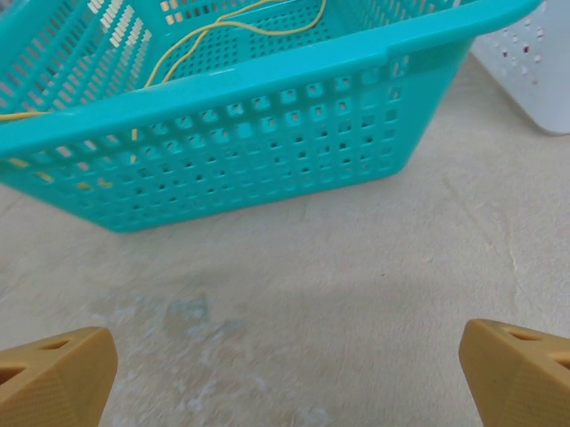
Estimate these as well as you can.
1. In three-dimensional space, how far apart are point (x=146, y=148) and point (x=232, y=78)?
5.8 centimeters
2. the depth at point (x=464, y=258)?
16.8 centimeters
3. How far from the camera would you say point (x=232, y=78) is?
11.3 centimeters
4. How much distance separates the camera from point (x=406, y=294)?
16.4 centimeters
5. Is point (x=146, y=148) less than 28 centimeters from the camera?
yes
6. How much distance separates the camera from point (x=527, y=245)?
16.5 centimeters
